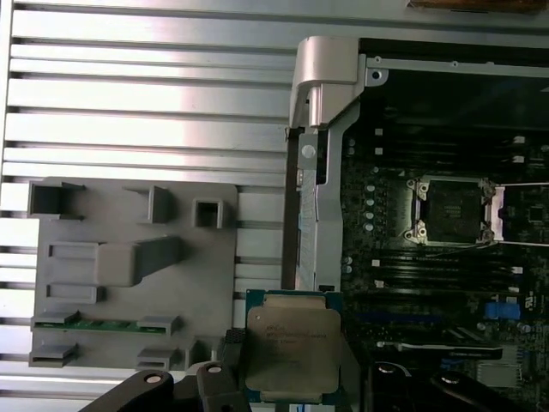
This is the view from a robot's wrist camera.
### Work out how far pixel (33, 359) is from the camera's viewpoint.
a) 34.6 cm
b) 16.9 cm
a

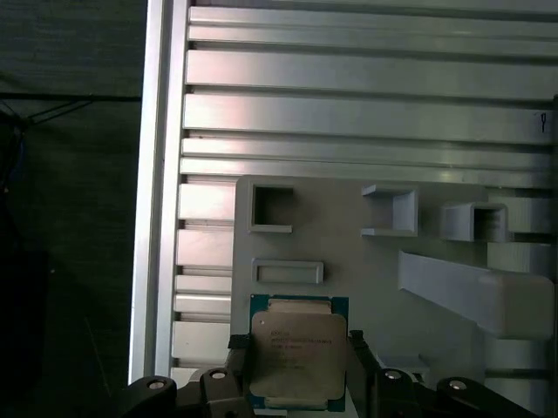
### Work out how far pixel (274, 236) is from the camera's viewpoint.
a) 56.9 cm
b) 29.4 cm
b

